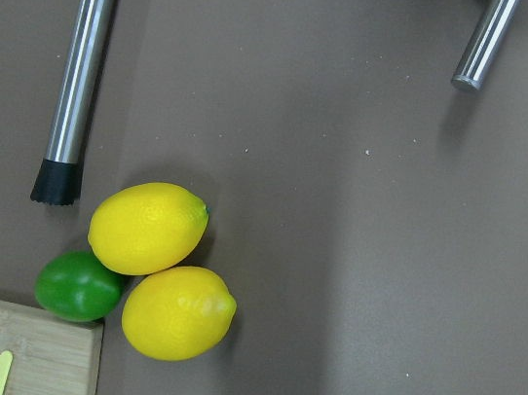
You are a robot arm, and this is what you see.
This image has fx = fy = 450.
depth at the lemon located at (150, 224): 31.8 centimetres
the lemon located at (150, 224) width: 8.4 centimetres
